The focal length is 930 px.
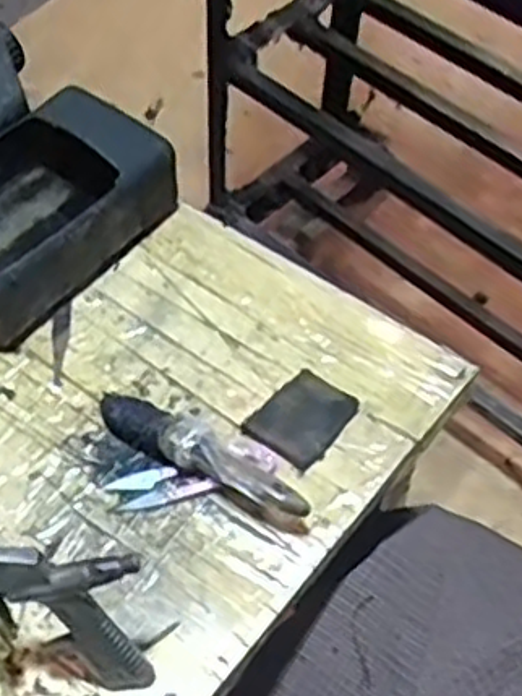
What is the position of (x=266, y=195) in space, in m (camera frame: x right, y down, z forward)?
(0.006, -0.198, 1.257)

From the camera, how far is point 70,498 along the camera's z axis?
1.791 ft

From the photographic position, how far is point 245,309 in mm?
639

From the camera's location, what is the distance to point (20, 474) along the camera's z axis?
1.822ft

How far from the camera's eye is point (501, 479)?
3.737 feet

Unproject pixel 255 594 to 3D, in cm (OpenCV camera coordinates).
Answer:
(-0.3, 13.8, 51.2)

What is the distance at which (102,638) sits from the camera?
450 mm

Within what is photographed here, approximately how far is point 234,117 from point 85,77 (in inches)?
11.04

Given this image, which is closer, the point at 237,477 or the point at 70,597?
the point at 70,597

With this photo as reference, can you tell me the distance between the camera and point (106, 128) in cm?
65.5

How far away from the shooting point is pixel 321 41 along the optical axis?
3.608 feet

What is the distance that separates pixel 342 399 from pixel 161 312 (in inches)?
5.59

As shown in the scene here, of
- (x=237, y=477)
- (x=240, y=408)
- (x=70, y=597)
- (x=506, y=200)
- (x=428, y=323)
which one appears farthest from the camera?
(x=506, y=200)

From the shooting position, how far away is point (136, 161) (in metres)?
0.643

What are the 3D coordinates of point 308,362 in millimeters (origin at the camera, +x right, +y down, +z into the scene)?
(31, 10, 608)

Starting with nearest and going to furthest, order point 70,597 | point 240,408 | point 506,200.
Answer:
point 70,597, point 240,408, point 506,200

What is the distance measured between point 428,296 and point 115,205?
664mm

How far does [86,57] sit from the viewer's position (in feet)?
5.171

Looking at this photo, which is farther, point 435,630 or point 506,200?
point 506,200

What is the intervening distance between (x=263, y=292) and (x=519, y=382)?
646mm

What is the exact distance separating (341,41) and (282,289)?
542 mm

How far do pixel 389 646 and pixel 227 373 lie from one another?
0.198 m

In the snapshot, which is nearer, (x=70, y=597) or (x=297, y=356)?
(x=70, y=597)
